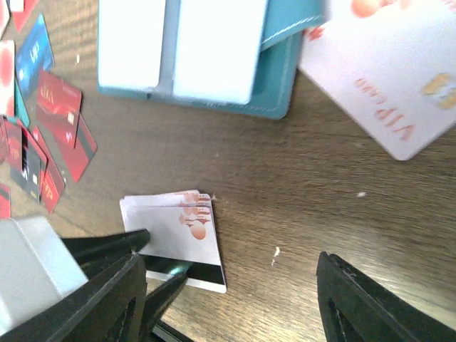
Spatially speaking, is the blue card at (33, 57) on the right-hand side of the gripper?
no
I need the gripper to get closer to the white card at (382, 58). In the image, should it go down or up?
up
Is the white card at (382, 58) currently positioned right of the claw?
yes
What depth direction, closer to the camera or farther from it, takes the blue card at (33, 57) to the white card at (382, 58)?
closer
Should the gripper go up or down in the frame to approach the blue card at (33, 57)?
up
